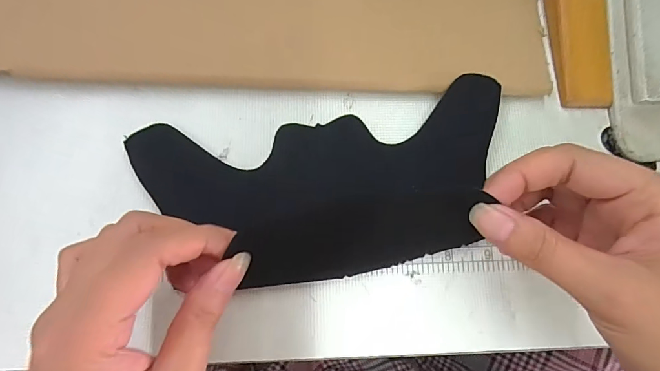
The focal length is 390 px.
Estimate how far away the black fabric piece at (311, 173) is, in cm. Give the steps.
Edges: (132, 169), (500, 108)
Physical span ≈ 22.5 cm
Span in pixels = √((500 − 132)² + (169 − 108)²) = 373 px
Distance from the camera = focal length × physical span / span in pixels = 390 × 22.5 / 373 = 23.5 cm
